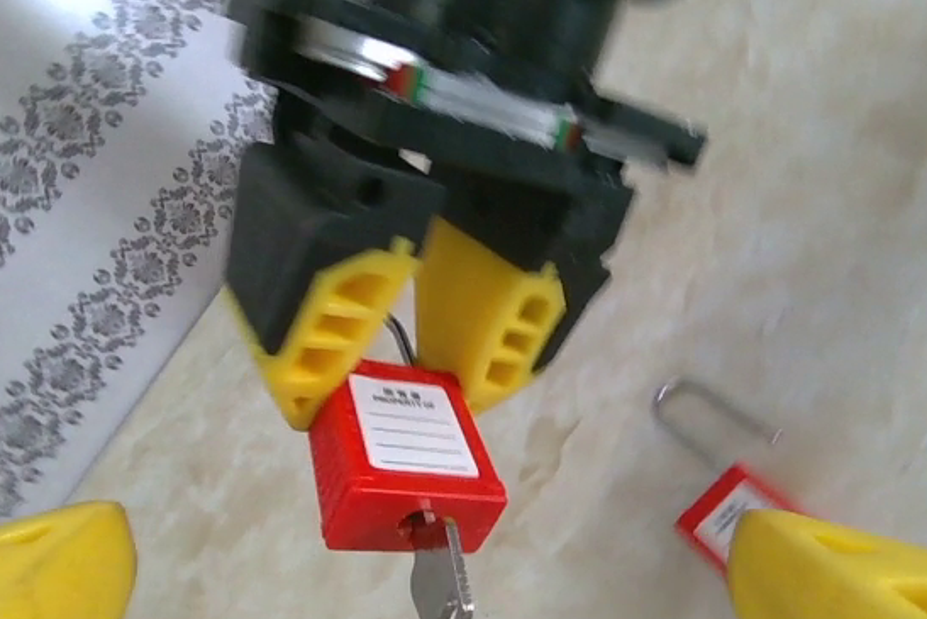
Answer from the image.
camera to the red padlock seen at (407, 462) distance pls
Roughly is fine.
Around 15 centimetres

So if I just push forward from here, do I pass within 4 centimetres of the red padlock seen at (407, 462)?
Yes

